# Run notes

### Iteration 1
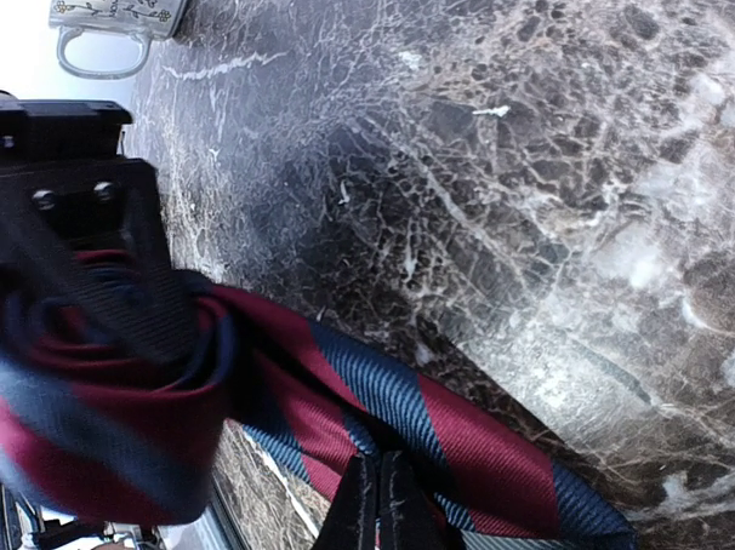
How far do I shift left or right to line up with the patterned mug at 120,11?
Around 0.210 m to the left.


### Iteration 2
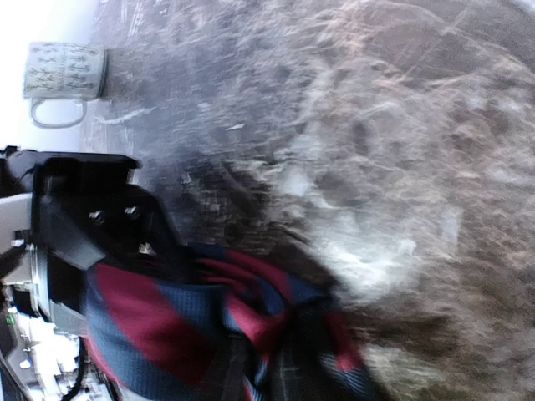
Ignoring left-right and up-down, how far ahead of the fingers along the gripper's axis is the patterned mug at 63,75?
0.273 m.

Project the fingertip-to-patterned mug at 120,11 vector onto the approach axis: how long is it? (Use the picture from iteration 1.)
Roughly 0.252 m ahead of the tips.


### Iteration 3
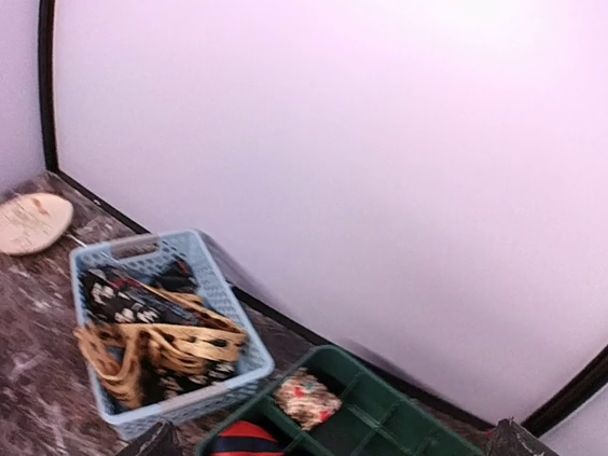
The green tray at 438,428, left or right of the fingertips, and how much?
From here, 0.127 m to the right.

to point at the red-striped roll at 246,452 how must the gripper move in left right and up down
I'd say 0.091 m to the left and 0.236 m down.

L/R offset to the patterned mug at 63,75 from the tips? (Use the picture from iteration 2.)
Roughly 0.263 m to the left.

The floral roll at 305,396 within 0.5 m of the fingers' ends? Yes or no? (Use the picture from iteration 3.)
yes

